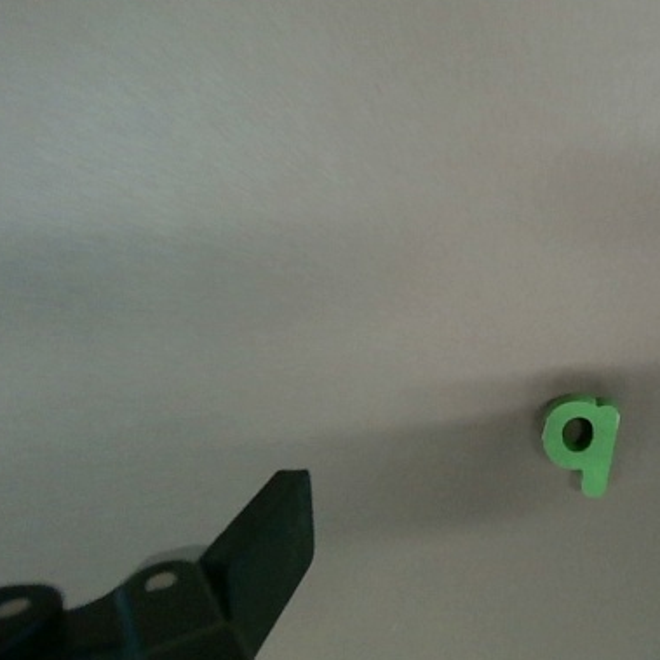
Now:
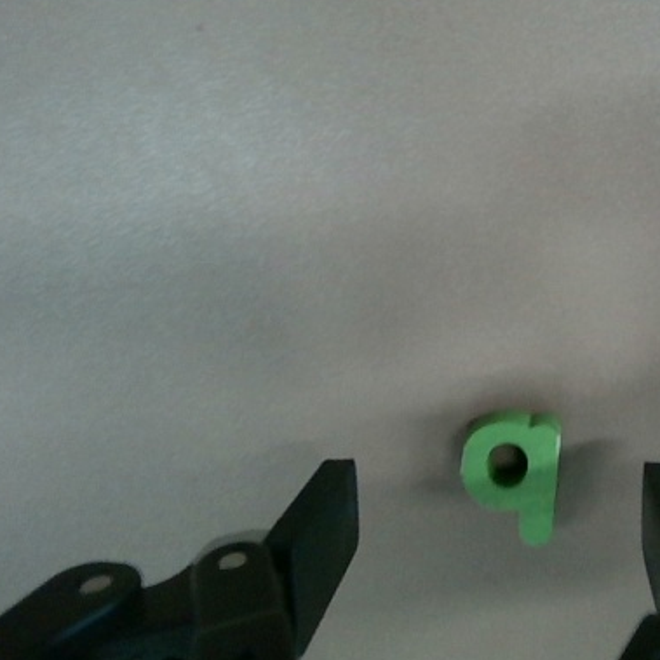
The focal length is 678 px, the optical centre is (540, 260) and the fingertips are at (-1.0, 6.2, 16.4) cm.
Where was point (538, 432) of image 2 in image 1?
[604, 411]
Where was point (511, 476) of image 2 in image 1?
[580, 442]
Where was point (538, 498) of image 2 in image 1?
[599, 461]
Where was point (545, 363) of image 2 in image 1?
[593, 358]
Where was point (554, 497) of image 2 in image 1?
[610, 461]
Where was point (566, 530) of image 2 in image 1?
[615, 488]
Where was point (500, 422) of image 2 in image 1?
[575, 401]
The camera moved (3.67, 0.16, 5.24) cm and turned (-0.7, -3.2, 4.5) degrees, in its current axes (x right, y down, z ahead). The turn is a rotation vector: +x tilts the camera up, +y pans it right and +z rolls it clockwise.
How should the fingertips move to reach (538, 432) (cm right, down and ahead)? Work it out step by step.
In image 1: (604, 411)
Lens distortion: small
With the camera's turn undone = (604, 411) rotated by (0.7, 3.2, -4.5) degrees = (654, 396)
Disparity in x = 654 − 538 = 116 px
Pixels from centre = 654 − 540 = 114 px
Depth = (focal length × move right − pixels from centre × move ahead) / disparity = (678 × 3.67 − 114 × 5.24) / 116 = (2488.26 − 597.36) / 116 = 1890.9 / 116 = 16.3 cm
Right of the camera = (x − centre x) × depth / focal length = (538 − 540) × 16.3 / 678 = 0.0 cm
Down from the camera = (y − centre y) × depth / focal length = (432 − 260) × 16.3 / 678 = 4.1 cm
From the fingertips = (right, down, depth) − fingertips = (0.0, 4.1, 16.3) − (-1.0, 6.2, 16.4) = (1.0, -2.1, -0.1) cm
Between the fingers? no
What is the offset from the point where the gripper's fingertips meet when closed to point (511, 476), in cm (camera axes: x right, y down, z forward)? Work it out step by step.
In image 1: (580, 442)
Lens distortion: small
With the camera's turn undone = (580, 442) rotated by (0.7, 3.2, -4.5) degrees = (632, 429)
Disparity in x = 632 − 511 = 121 px
Pixels from centre = 632 − 540 = 92 px
Depth = (focal length × move right − pixels from centre × move ahead) / disparity = (678 × 3.67 − 92 × 5.24) / 121 = (2488.26 − 482.08) / 121 = 2006.18 / 121 = 16.6 cm
Right of the camera = (x − centre x) × depth / focal length = (511 − 540) × 16.6 / 678 = -0.7 cm
Down from the camera = (y − centre y) × depth / focal length = (476 − 260) × 16.6 / 678 = 5.3 cm
From the fingertips = (right, down, depth) − fingertips = (-0.7, 5.3, 16.6) − (-1.0, 6.2, 16.4) = (0.3, -0.9, 0.2) cm
Between the fingers? yes
